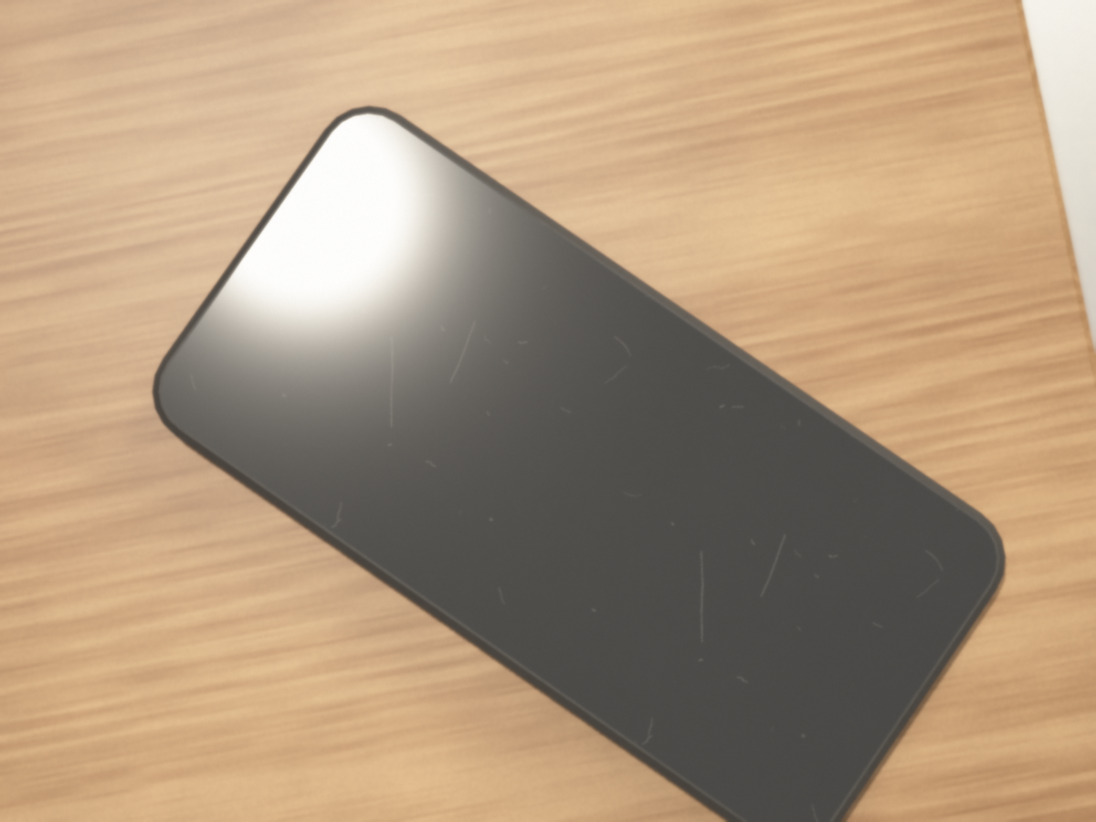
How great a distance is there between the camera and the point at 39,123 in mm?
383

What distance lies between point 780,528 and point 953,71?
0.093 metres

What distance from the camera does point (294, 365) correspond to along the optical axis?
37.1 centimetres

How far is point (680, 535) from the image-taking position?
1.211 ft

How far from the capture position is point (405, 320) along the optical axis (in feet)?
1.220

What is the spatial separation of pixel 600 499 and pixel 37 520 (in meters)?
0.105

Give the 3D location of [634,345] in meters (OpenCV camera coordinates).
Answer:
(0.016, -0.012, 0.371)

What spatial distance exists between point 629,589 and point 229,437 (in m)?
0.078

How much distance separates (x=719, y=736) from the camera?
36.7 cm

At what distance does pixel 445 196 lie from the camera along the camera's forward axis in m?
0.373

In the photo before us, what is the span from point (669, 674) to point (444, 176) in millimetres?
100

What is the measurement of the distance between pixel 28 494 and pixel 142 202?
59mm

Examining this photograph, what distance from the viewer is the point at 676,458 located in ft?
1.214

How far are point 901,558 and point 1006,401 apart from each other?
3.7 cm

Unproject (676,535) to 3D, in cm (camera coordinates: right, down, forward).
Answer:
(2.3, 2.3, 36.9)

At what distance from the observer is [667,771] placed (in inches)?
14.45

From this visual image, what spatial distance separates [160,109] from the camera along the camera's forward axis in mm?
383

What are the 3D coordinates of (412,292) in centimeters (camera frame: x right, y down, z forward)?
(-2.5, -2.2, 37.2)
